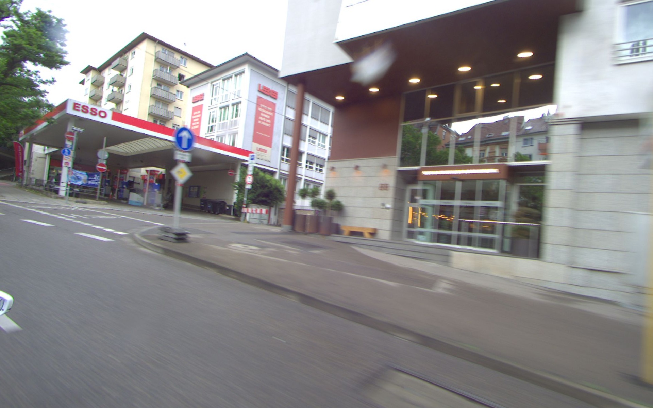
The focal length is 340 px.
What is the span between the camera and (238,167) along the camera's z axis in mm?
33487

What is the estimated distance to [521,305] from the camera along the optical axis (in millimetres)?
6451

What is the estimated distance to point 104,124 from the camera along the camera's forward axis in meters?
23.6

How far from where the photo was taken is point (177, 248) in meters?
8.03

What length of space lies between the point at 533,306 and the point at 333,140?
1279 centimetres

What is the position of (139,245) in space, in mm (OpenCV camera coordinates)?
(-4778, 783, 8508)

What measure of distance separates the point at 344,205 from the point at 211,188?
2571 centimetres

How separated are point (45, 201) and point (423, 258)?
72.1 ft

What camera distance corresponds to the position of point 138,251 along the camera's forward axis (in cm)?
783

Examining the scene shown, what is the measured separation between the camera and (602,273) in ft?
27.0

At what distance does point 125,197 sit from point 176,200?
9.97m

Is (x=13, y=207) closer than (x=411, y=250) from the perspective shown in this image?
No

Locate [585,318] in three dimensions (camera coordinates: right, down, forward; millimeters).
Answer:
(4672, 1830, 6084)

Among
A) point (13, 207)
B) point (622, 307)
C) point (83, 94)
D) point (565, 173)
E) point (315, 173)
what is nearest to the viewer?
point (622, 307)

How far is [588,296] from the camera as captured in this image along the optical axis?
8232 mm

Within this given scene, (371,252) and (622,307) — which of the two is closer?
(622,307)

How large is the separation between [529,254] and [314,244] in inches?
254

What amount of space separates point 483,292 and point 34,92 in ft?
87.4

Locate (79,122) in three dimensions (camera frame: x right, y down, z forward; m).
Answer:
(-17.89, -6.30, 24.15)

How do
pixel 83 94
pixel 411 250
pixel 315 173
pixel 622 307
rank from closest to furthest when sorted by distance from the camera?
pixel 622 307 < pixel 411 250 < pixel 315 173 < pixel 83 94

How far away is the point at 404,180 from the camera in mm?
15480

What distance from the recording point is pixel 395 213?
15.0 m

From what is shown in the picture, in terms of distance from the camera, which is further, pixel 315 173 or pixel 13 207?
pixel 315 173
